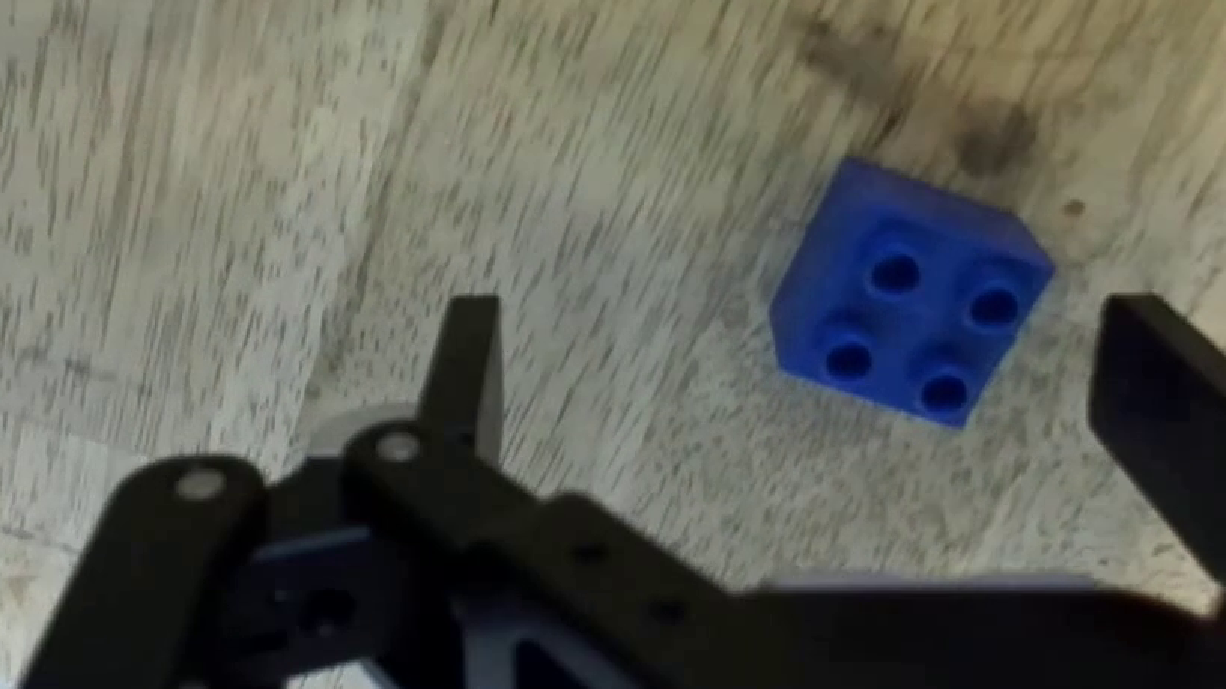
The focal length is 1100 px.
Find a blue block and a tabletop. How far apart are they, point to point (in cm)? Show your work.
Blue block: pixel (918, 289), depth ≈ 16.2 cm
Tabletop: pixel (199, 71), depth ≈ 17.7 cm
Difference in the image plane ≈ 11.6 cm
Depth difference = 17.7 - 16.2 = 1.5 cm
Straight-line distance = √(difference in the image plane² + depth difference²) = √(11.6² + 1.5²) = 11.7 cm
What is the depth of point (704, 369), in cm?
19.7
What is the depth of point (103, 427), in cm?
20.6
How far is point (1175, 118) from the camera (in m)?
0.175
